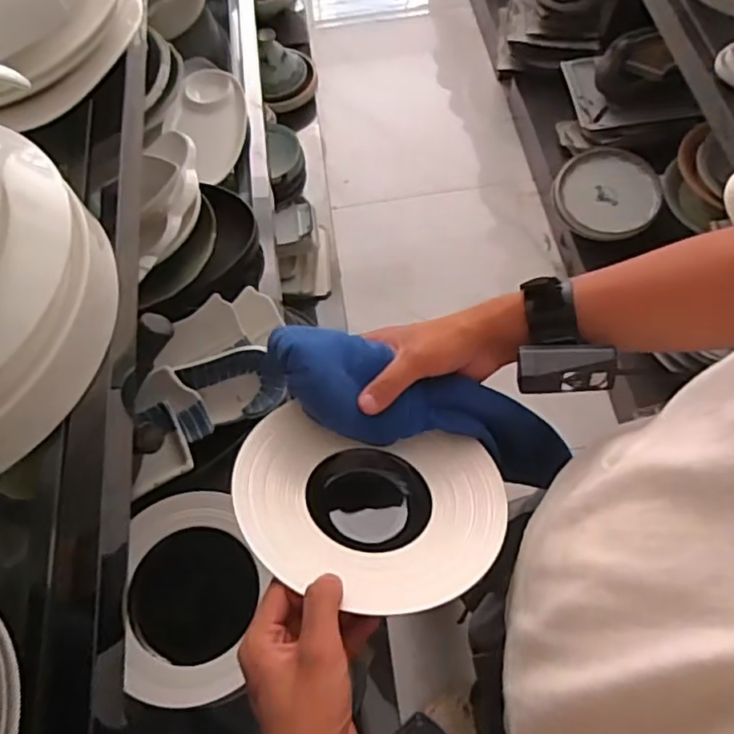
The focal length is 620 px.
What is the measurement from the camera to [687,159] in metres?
1.455

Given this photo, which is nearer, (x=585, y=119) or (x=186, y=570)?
(x=186, y=570)

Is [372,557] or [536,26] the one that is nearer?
[372,557]

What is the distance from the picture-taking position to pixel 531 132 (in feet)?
5.772

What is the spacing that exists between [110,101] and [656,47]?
140.3 cm

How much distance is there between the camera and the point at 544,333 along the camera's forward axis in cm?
46.5

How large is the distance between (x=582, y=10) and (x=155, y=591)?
183.5 cm

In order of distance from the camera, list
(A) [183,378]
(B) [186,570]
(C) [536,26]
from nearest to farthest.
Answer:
(B) [186,570]
(A) [183,378]
(C) [536,26]

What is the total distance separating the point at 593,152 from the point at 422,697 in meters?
1.298

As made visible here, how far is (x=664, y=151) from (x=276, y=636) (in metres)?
1.655

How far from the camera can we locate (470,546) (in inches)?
16.78

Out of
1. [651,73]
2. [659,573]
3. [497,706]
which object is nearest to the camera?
[659,573]

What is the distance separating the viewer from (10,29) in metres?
0.545

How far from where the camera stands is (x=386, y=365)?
47.7 centimetres

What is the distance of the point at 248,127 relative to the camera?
113.3cm

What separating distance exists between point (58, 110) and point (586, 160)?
4.196 ft

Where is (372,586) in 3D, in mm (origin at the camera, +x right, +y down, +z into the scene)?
(3, 141, 400)

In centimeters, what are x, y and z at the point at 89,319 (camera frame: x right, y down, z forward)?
(-24.3, -4.2, 54.5)

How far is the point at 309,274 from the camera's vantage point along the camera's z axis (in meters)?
1.491

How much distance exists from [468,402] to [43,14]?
0.503 meters

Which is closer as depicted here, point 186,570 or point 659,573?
point 659,573

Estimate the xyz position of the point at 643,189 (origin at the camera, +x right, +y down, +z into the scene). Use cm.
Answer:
(67.4, -43.3, 151.8)

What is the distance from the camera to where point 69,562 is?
591mm
